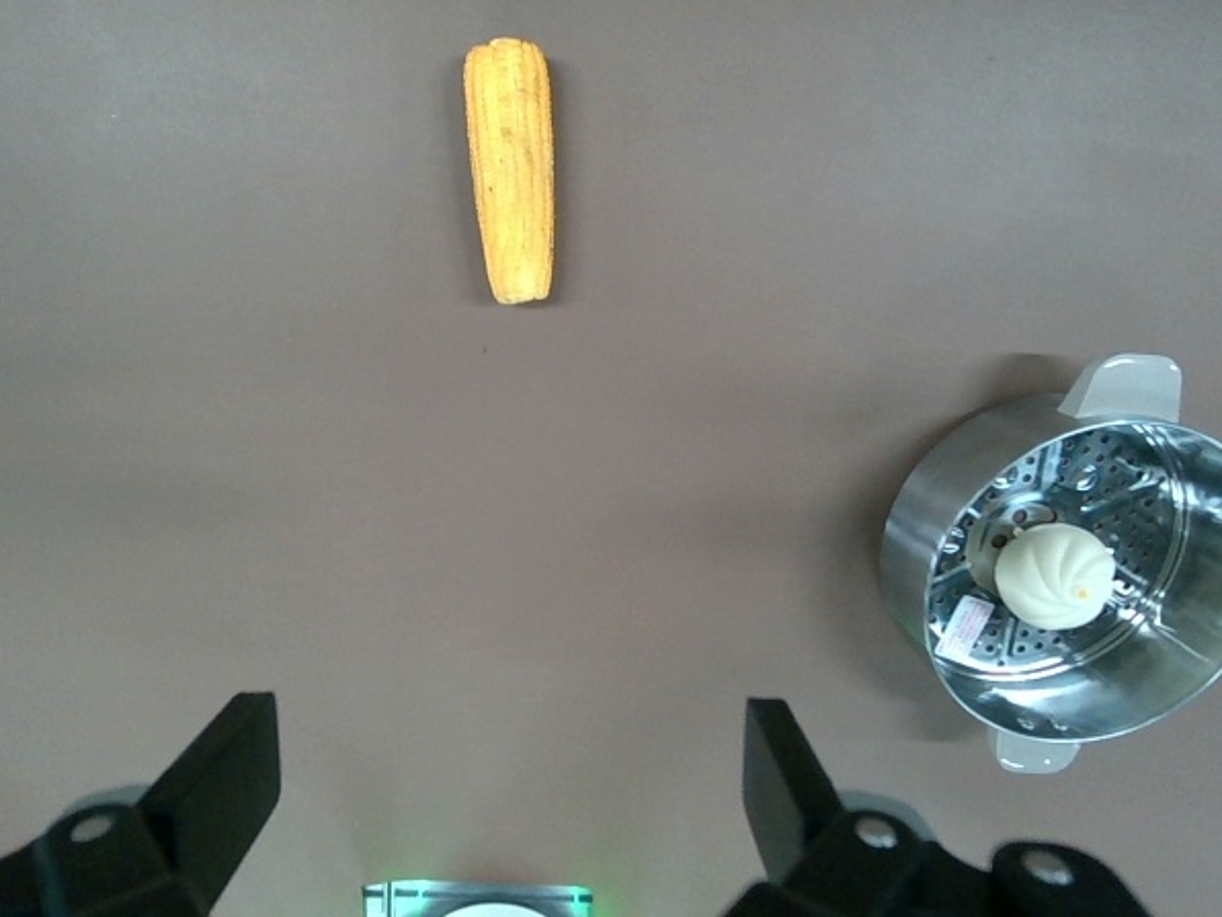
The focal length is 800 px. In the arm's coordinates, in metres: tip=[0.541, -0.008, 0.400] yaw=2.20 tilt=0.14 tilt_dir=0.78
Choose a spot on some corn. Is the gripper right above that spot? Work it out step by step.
Corn: at (509, 101)
Spot straight below the gripper: (536, 371)
Offset right in the image ≈ -0.011 m
Offset up in the image ≈ 0.168 m
Image right, in the arm's axes = (cos(yaw), sin(yaw)) = (cos(2.20), sin(2.20)) = (-0.589, 0.808)
Image up, in the arm's axes = (-sin(yaw), cos(yaw)) = (-0.808, -0.589)
Move = offset right × image right + offset up × image up = -0.011 × (-0.589, 0.808) + 0.168 × (-0.808, -0.589) = (-0.129, -0.108) m
Target = tip + move = (0.541, -0.008) + (-0.129, -0.108) = (0.412, -0.116) m
Distance to move = √((-0.129)² + (-0.108)²) = 0.168 m
Lined up (within 0.02 m)? 0.168 ≥ 0.02, so no
